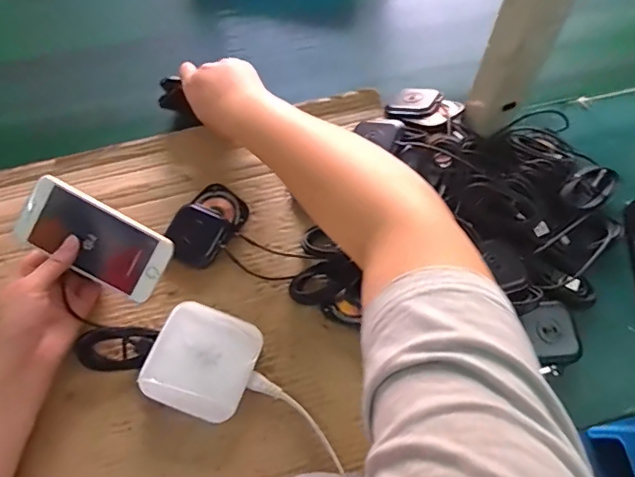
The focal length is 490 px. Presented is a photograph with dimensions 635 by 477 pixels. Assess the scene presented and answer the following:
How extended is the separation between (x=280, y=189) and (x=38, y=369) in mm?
281

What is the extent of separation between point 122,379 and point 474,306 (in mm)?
345

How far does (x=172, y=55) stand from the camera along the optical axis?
2.082 feet

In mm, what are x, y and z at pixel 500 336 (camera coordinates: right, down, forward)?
(91, 49, 245)

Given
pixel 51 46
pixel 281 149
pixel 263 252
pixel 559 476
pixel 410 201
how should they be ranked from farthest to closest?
pixel 51 46 → pixel 263 252 → pixel 281 149 → pixel 410 201 → pixel 559 476

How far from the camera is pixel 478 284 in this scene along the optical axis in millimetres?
272

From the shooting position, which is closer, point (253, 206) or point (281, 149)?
point (281, 149)

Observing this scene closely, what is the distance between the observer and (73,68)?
62.2 centimetres

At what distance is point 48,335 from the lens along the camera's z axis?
0.43 m

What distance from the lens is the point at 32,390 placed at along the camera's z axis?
419mm

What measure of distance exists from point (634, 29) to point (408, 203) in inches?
22.61

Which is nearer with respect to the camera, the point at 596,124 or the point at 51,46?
the point at 596,124

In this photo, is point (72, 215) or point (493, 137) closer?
point (72, 215)

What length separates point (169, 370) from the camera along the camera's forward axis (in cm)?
43.3

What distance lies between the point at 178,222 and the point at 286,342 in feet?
0.54

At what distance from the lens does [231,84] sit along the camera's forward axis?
0.48 meters

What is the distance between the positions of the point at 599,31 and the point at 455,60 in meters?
0.20

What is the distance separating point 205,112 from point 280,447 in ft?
1.08

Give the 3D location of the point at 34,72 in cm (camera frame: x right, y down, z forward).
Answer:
(-35.5, -20.9, 62.1)

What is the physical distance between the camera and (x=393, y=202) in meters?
0.32

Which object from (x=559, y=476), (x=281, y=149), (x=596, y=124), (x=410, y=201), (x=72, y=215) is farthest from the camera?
(x=596, y=124)

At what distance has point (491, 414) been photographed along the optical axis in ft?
0.68

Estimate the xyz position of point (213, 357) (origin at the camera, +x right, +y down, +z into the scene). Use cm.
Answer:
(-9.3, 10.6, 44.0)
